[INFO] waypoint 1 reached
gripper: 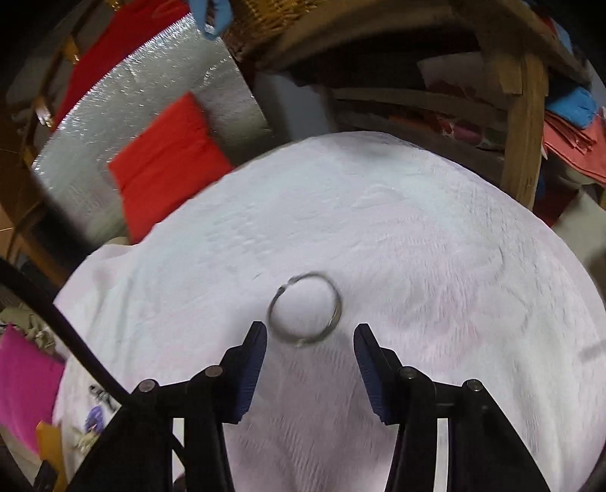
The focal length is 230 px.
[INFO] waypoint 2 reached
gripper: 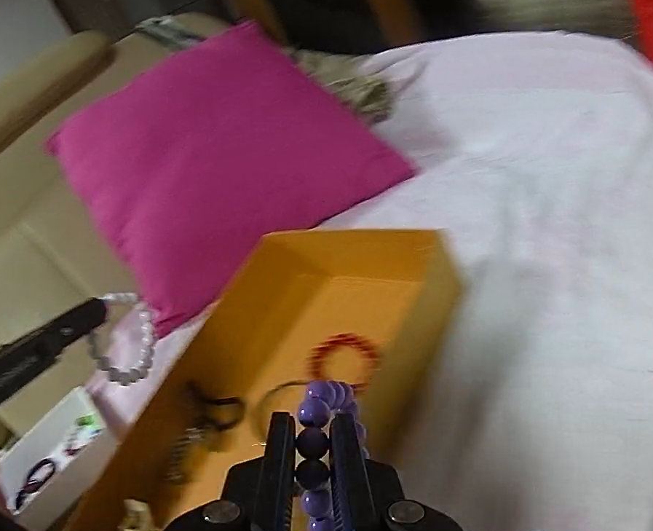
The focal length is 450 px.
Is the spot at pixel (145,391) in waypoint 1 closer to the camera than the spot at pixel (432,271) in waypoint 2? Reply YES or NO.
YES.
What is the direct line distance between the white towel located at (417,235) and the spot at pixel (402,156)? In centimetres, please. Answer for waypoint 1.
15.3cm.
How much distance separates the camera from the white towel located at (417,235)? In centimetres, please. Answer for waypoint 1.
18.9cm.
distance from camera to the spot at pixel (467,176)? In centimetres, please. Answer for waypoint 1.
21.4cm.
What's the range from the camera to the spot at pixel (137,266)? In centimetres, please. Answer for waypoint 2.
51.3cm.
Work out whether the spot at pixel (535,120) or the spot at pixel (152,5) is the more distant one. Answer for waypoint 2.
The spot at pixel (152,5).
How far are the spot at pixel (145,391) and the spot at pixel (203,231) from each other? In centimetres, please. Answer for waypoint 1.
31.5cm.
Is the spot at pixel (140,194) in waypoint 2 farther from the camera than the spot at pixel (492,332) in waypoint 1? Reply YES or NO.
YES.
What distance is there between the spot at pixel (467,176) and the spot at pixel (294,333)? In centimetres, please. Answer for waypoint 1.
26.1cm.
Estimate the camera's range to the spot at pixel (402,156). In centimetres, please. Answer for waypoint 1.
27.3cm.
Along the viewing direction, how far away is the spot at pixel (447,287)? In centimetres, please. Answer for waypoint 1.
15.0cm.
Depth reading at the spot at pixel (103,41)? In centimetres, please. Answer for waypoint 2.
75.0cm.
